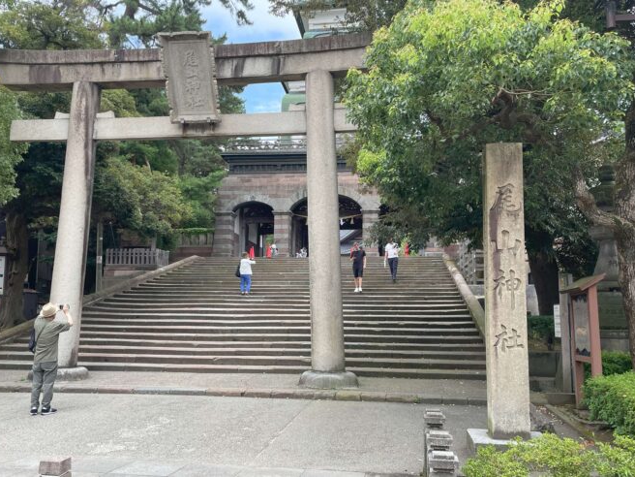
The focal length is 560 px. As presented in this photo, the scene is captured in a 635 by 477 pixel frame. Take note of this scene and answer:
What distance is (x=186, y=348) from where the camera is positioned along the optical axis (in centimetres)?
1370

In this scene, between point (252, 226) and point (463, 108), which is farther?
point (252, 226)

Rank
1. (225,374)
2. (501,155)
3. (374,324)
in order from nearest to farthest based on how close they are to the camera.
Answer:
(501,155)
(225,374)
(374,324)

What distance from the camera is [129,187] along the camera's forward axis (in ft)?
59.1

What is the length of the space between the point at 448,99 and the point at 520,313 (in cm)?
269

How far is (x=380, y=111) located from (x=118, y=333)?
33.8ft

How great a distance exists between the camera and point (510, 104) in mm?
7435

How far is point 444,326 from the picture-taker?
47.7 ft

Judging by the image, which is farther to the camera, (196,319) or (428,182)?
(196,319)

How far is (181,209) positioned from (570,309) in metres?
15.8

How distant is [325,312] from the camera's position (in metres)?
10.4

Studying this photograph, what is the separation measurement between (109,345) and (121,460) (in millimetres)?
8630

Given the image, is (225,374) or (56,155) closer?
(225,374)

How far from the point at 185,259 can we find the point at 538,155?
1817cm

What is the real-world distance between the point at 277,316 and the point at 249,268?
2854mm

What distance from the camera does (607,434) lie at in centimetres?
765

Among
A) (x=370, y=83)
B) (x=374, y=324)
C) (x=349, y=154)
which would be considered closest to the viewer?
(x=370, y=83)

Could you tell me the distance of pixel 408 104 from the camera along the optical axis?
7.22 m

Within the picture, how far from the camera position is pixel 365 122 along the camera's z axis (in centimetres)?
842

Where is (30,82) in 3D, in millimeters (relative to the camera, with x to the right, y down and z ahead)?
(-6154, -3331, 11947)

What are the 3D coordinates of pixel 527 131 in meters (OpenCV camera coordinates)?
(3.05, -1.56, 8.13)

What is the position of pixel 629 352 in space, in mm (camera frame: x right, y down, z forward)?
(5561, 2026, 9965)

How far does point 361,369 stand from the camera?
39.3 feet
